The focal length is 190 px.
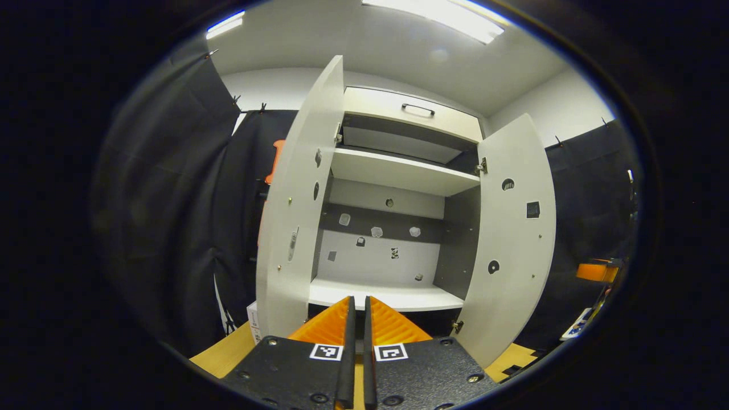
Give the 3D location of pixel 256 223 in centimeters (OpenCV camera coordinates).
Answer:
(-54.7, 9.2, 80.8)

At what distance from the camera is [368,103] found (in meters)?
0.46

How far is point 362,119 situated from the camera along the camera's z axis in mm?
479

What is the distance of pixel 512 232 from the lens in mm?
323

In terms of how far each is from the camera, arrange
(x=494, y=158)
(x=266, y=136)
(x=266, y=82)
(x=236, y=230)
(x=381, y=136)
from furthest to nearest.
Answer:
(x=266, y=82) → (x=266, y=136) → (x=236, y=230) → (x=381, y=136) → (x=494, y=158)

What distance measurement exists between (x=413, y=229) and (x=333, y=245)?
335mm

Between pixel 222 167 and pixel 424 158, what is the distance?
1.00 meters

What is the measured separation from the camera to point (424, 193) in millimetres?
732

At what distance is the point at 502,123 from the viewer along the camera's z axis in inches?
52.99

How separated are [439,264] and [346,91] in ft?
2.69

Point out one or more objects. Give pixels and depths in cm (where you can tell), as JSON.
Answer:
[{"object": "dark handle", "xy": [418, 106], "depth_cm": 46.7}, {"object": "white shoe cabinet", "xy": [393, 171]}]

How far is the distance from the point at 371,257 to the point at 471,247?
1.280 feet

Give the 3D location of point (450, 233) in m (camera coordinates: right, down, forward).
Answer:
(0.344, 0.116, 0.661)

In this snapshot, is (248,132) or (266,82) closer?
(248,132)

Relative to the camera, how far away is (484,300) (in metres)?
0.34

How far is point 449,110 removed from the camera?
1.574ft

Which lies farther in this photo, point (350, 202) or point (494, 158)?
point (350, 202)

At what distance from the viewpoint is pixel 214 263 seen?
65.6 cm
